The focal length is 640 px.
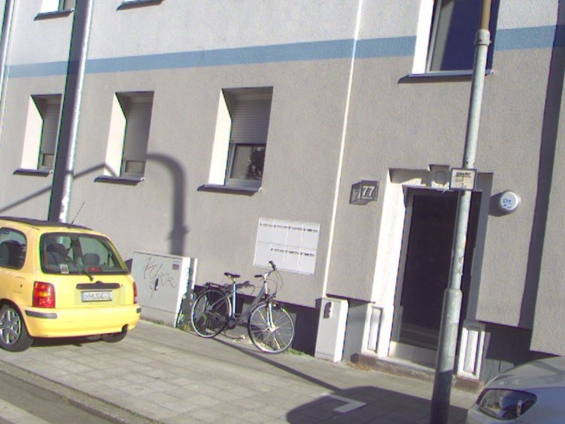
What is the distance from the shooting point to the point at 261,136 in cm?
1013

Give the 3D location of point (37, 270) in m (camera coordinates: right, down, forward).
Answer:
(-2.66, 0.61, 7.01)

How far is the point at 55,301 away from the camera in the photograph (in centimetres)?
684

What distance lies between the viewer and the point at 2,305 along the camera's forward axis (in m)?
7.25

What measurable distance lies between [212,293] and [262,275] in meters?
0.77

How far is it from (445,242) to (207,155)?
3.94m

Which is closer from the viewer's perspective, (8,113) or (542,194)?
(542,194)

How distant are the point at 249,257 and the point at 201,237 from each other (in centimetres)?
102

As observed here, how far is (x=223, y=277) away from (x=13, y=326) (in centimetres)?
349

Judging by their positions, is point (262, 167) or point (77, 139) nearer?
point (262, 167)

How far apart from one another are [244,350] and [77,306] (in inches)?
96.2

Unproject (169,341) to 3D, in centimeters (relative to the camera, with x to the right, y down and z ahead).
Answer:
(-155, 170, 877)

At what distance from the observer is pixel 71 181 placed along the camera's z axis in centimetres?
1188

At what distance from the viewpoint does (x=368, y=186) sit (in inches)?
339

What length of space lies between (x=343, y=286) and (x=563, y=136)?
328cm

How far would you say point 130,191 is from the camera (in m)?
11.2

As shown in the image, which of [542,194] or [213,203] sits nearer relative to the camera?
[542,194]

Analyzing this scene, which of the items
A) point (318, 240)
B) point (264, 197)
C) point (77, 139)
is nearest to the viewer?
point (318, 240)

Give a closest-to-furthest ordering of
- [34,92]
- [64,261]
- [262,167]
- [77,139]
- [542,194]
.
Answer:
[542,194], [64,261], [262,167], [77,139], [34,92]

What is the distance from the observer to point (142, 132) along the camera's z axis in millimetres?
11702

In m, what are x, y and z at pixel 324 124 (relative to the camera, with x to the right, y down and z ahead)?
(0.59, -1.18, 9.06)

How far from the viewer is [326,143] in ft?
29.5

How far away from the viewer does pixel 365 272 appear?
8.50m
